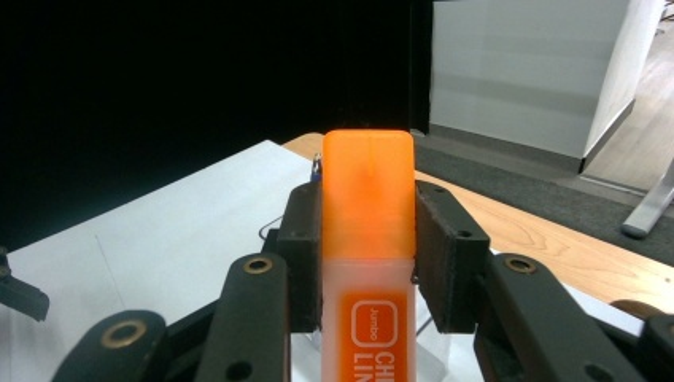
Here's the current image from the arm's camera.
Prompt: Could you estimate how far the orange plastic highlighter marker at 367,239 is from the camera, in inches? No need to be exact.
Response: Roughly 4 in

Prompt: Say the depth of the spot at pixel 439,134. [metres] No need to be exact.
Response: Roughly 1.91 m

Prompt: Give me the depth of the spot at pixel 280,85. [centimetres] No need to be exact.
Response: Roughly 113 cm

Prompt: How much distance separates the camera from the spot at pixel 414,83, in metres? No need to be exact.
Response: Roughly 1.86 m

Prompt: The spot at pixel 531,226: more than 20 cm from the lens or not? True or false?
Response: True

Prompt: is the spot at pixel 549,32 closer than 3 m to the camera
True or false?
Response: True

